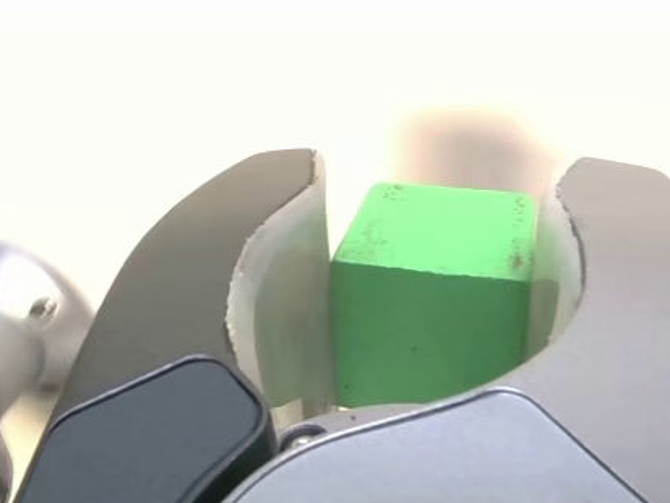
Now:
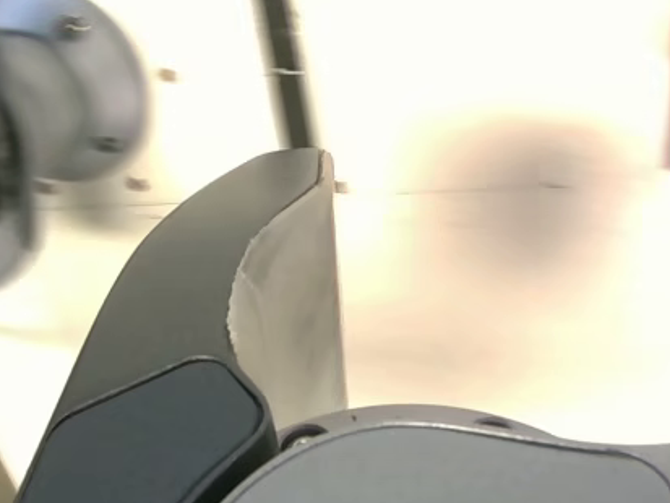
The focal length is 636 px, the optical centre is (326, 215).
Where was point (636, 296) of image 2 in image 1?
out of view
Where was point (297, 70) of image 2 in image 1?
hidden
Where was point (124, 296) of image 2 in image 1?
on the gripper
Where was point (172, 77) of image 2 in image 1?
hidden
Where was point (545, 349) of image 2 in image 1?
out of view
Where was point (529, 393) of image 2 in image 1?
out of view
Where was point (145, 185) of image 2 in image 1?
hidden
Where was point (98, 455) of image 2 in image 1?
on the gripper
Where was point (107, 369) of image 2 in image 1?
on the gripper
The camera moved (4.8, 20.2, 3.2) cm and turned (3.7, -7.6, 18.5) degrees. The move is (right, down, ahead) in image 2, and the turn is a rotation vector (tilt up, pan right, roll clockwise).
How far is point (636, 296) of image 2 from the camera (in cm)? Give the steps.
Same point in image 1: out of view, so can't triangulate
Depth ≈ 33.9 cm
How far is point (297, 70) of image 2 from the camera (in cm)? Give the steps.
Same point in image 1: hidden, so can't triangulate
Depth ≈ 31.3 cm
